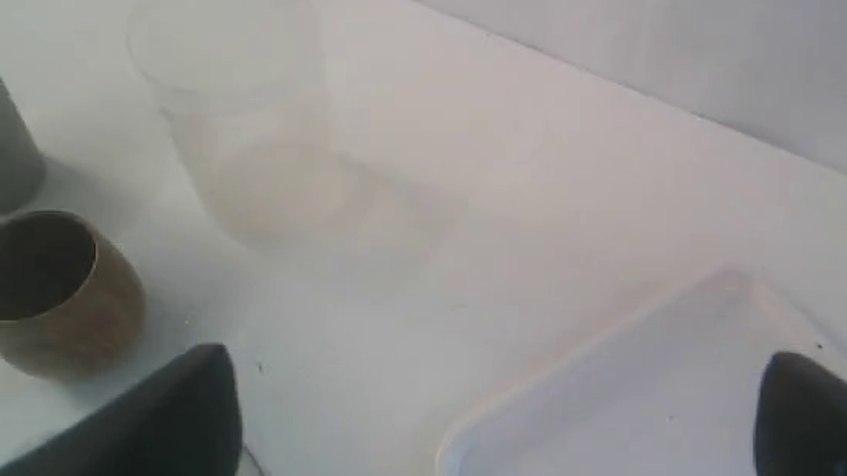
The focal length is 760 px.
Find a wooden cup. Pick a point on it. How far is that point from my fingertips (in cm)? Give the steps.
Where the fingertips would meet: at (502, 435), depth ≈ 12.0 cm
Wooden cup: at (70, 301), depth ≈ 36.7 cm
Ahead = object depth - fingertip depth = 36.7 - 12.0 = 24.7 cm
Right of the fingertips ≈ -20.3 cm
Down from the fingertips ≈ 0.4 cm
Distance = √(ahead² + right² + down²) = √(24.7² + (-20.3)² + 0.4²) = 32.0 cm
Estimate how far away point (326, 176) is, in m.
0.488
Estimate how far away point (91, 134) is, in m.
0.522
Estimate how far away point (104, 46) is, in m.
0.571
